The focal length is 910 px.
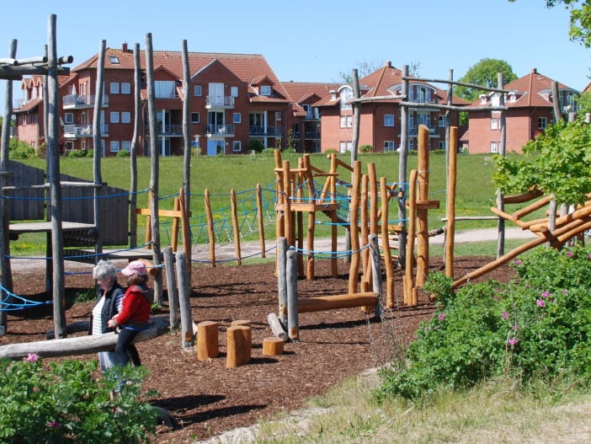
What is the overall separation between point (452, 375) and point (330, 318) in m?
5.09

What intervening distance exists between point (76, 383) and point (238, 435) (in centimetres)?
170

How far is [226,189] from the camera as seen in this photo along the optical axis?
40710mm

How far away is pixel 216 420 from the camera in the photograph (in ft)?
26.2

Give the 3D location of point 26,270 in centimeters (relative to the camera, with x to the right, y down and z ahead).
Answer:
(-576, 102, 1936)

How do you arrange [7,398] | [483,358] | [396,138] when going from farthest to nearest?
[396,138], [483,358], [7,398]

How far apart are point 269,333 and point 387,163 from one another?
3935 centimetres

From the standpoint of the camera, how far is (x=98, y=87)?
606 inches

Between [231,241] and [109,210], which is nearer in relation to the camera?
[109,210]

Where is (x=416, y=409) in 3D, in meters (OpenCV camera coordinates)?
(0.97, 1.50, 7.41)

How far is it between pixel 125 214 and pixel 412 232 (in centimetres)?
472

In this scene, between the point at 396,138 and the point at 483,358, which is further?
the point at 396,138

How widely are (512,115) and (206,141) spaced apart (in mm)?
25520

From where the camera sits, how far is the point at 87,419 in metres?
5.94

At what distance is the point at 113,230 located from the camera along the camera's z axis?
14696 millimetres

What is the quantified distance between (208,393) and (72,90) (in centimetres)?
6500

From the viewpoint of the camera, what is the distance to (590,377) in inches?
307

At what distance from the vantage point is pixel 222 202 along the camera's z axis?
37746mm

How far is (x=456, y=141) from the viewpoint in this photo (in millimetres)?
13903

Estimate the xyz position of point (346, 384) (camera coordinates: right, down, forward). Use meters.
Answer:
(0.49, 1.55, 8.82)

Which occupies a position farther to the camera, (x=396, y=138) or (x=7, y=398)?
(x=396, y=138)

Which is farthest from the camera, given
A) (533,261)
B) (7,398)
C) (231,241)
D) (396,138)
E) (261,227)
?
(396,138)

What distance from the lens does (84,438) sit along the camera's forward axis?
5923 millimetres
